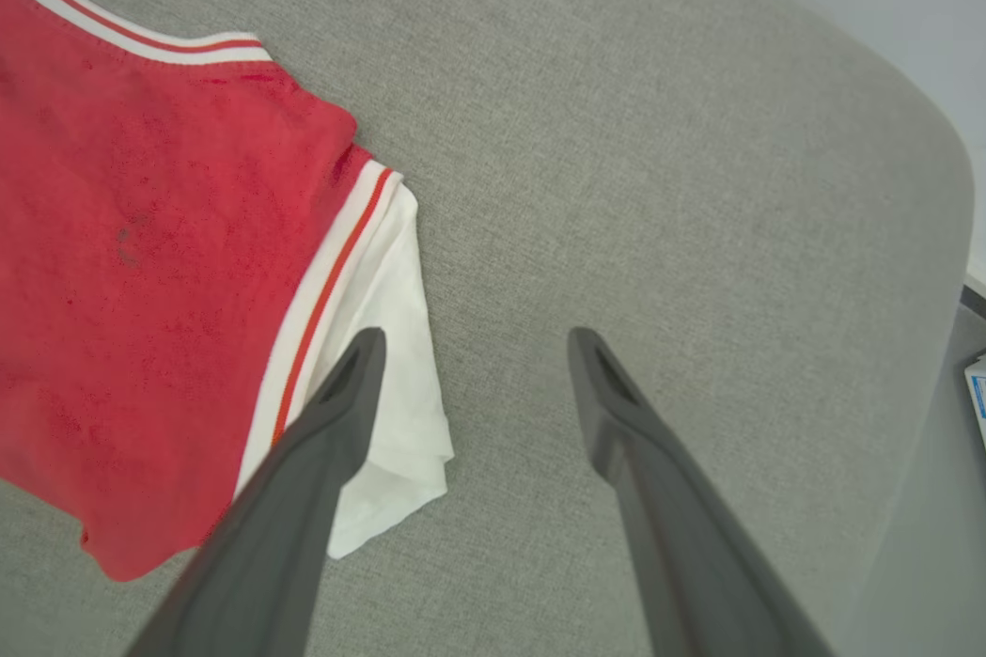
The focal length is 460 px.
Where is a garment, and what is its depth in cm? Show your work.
Pixel: (144, 240)
Opposite edges: (160, 35), (160, 562)
Apparent span = 562 - 35 = 527 px
True span ≈ 23.2 cm
Depth = focal length * true span / apparent span = 460 * 23.2 / 527 = 20.3 cm
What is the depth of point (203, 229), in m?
0.195
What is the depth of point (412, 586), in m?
0.212
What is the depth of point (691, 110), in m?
0.241
